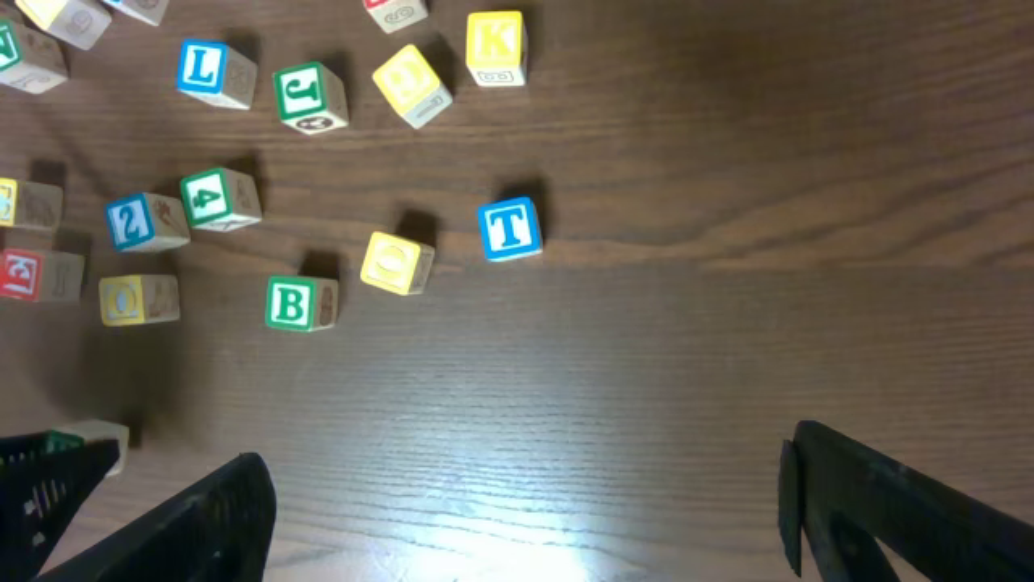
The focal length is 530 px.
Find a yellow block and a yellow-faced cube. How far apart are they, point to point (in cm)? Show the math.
Yellow block: pixel (407, 80), depth: about 29.3 cm
Yellow-faced cube: pixel (396, 265), depth: about 29.7 cm
Difference in the image plane: about 10.4 cm
Depth difference = 29.7 - 29.3 = 0.4 cm
Distance = sqrt(difference in the image plane^2 + depth difference^2) = sqrt(10.4^2 + 0.4^2) = 10.4 cm
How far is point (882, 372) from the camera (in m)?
0.289
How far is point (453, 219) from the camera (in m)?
0.322
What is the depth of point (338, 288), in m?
0.334
